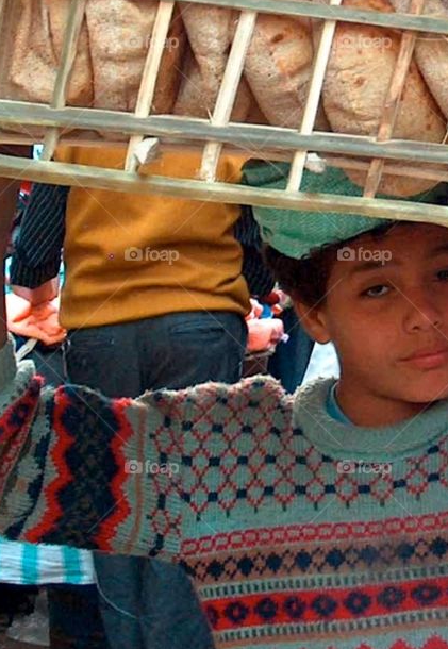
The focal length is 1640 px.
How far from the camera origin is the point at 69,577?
4887 mm

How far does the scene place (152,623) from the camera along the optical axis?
14.7ft

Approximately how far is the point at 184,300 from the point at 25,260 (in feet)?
1.68

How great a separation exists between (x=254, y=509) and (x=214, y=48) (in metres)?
0.58

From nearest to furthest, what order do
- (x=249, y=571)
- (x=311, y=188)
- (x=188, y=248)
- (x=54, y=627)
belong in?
(x=311, y=188)
(x=249, y=571)
(x=188, y=248)
(x=54, y=627)

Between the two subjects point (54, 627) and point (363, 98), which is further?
point (54, 627)

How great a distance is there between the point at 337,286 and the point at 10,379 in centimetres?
41

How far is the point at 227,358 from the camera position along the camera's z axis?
4.35 metres

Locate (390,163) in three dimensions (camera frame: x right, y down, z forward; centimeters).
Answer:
(17, -16, 162)

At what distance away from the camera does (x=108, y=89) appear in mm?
1663

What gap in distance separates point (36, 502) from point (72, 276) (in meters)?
2.41

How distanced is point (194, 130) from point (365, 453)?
1.75 feet

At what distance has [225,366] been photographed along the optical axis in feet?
14.3

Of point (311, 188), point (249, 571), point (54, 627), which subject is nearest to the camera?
point (311, 188)

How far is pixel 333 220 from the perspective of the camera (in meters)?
1.91

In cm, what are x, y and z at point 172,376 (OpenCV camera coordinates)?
(-13, 13, 432)

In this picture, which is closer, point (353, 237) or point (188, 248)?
point (353, 237)

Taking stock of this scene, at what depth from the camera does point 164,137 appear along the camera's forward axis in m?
1.63

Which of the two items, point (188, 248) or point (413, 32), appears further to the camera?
point (188, 248)

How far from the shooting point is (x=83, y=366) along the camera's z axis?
14.3 ft

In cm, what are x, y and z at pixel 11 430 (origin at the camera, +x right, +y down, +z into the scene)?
(-24, 12, 192)

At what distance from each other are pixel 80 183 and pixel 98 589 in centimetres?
321

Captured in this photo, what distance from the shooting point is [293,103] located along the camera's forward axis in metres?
1.68
